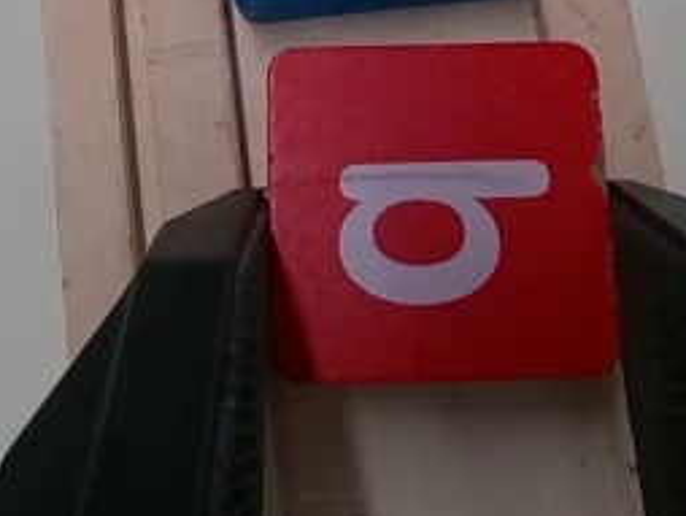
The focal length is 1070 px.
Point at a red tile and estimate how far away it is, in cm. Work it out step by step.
Location: (441, 236)
Edges: (271, 216), (606, 209)
Apparent span = √((606 − 271)² + (216 − 209)²) = 335 px
Real span ≈ 3.0 cm
Distance = focal length × real span ÷ apparent span = 1070 × 3.0 ÷ 335 = 9.6 cm
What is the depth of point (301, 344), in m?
0.092
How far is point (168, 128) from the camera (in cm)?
11.4
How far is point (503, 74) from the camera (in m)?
0.099
